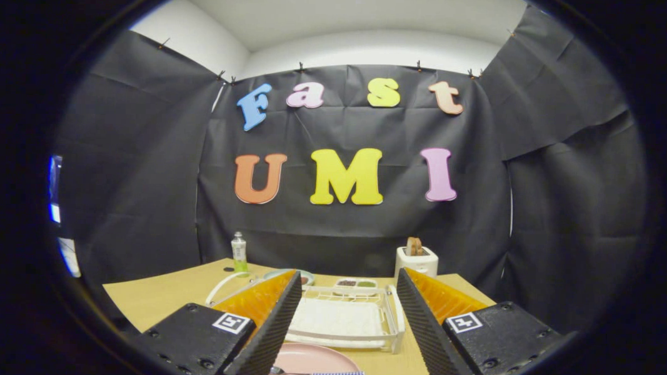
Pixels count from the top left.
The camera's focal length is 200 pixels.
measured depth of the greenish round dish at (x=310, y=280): 27.5 inches.
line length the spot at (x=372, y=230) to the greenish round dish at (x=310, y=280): 15.0 inches.
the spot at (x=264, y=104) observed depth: 42.4 inches.
